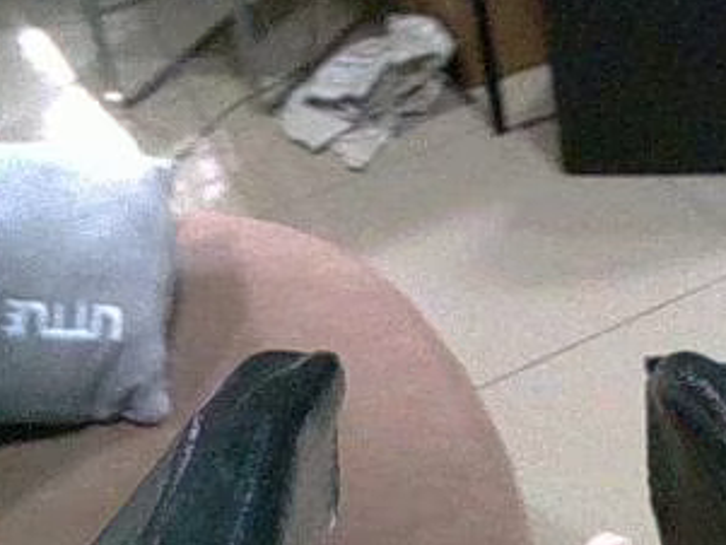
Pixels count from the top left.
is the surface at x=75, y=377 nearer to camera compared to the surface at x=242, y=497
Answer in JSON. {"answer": false}
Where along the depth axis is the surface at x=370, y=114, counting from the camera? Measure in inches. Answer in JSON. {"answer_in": 62.8}
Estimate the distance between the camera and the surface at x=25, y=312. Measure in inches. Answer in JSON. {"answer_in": 23.5}
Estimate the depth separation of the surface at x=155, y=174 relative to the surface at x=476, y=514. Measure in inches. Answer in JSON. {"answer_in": 6.8}
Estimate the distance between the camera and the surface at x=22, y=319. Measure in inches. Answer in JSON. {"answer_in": 23.4}
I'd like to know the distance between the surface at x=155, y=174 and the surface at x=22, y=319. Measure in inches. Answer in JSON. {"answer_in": 6.0}
